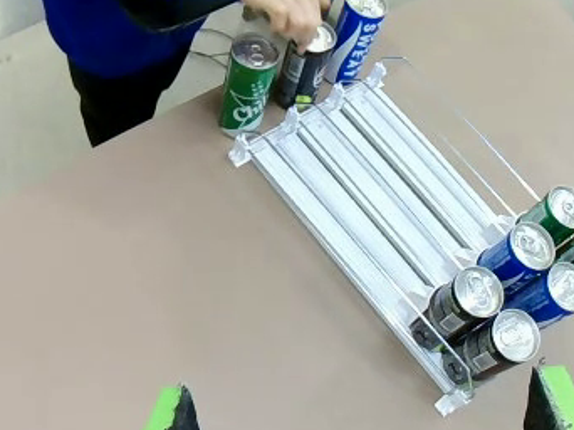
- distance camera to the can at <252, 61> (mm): 606
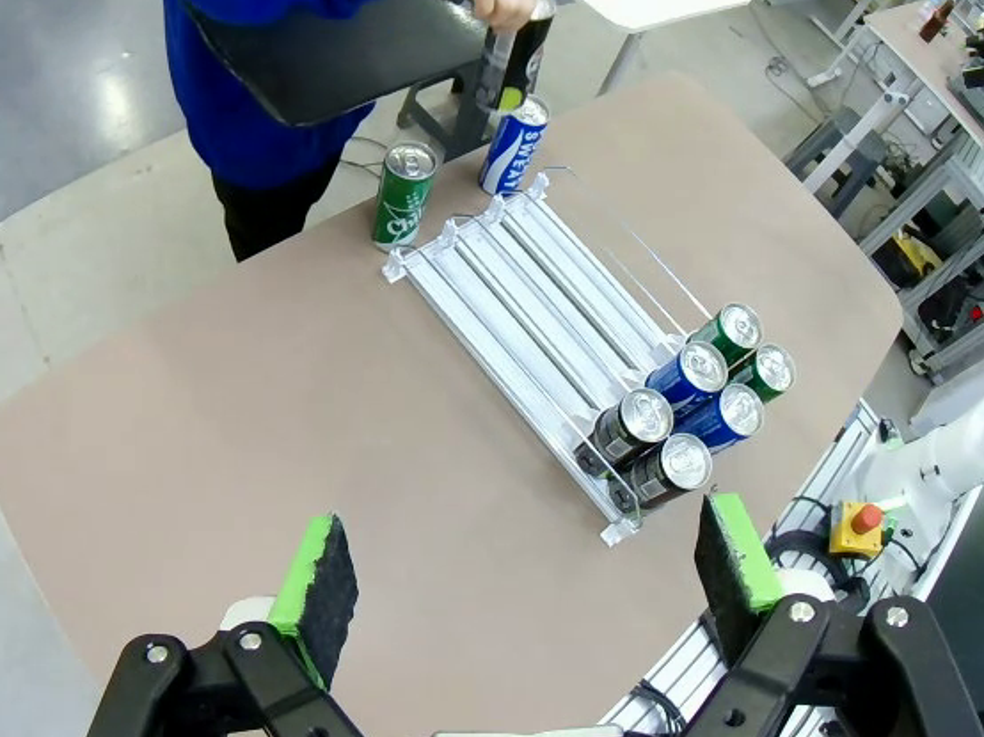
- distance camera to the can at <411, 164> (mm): 608
